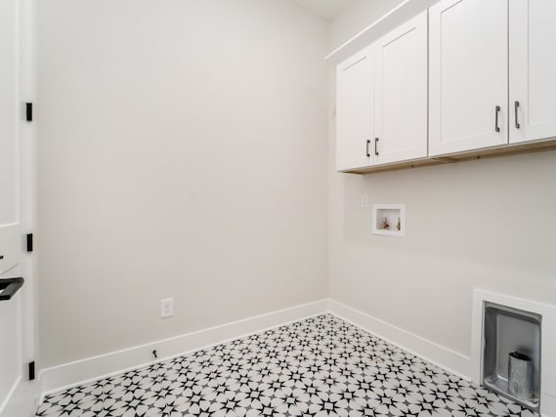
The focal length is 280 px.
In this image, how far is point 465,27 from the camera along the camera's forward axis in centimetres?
150

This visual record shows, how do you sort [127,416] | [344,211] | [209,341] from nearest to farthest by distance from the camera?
[127,416], [209,341], [344,211]

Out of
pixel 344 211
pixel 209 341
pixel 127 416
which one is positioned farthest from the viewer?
pixel 344 211

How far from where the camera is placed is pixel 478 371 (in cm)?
168

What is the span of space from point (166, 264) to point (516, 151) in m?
2.32

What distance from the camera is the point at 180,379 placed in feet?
5.78

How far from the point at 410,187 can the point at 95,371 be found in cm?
252

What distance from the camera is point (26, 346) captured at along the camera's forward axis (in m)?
1.46

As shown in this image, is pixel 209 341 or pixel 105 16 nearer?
pixel 105 16

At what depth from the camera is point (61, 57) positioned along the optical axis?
1.70 metres

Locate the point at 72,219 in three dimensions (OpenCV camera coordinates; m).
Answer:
(-1.28, 0.07, 1.75)

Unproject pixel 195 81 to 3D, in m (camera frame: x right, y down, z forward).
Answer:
(-0.63, -0.98, 2.14)

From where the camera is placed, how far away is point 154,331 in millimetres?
1997

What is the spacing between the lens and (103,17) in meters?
1.81

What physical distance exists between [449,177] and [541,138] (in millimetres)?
630

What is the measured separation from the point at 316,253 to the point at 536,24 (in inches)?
86.4

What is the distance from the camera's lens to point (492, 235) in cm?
165

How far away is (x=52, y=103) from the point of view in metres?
1.69

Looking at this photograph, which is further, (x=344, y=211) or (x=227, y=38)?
(x=344, y=211)

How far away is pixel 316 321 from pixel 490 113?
2.12m

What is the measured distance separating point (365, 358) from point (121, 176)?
6.98ft

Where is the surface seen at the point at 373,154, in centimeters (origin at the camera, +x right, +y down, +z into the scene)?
(72, -40, 205)
